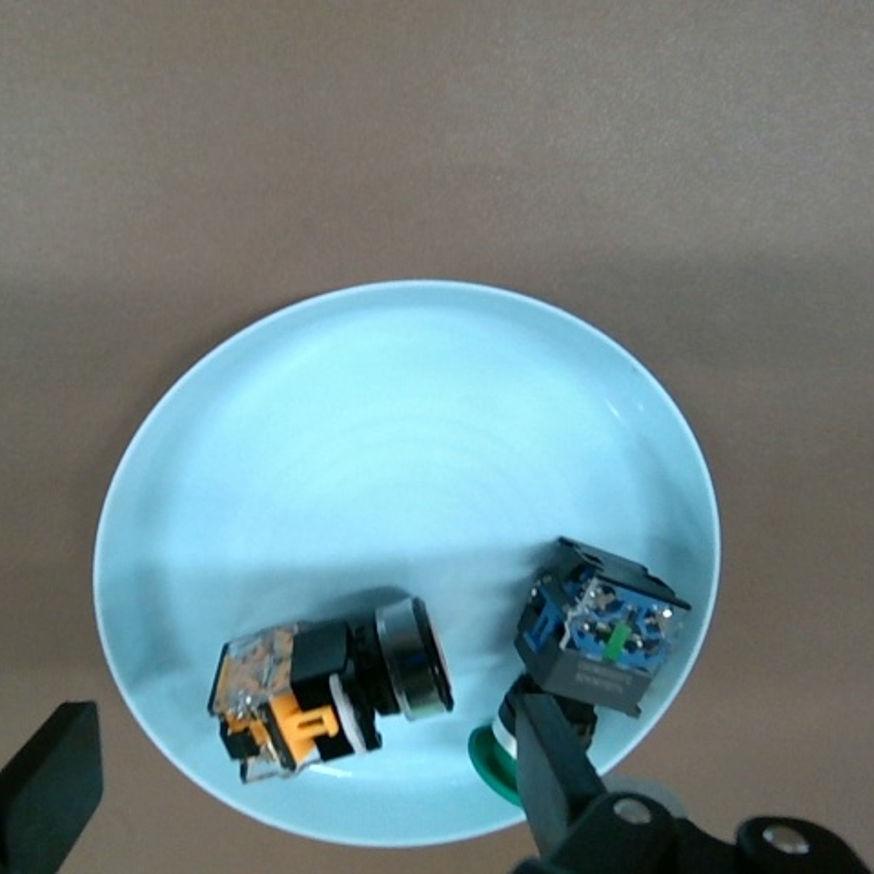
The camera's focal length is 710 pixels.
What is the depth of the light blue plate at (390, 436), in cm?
21.3
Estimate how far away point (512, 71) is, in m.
0.18
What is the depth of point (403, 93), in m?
0.19
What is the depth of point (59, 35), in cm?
17.7
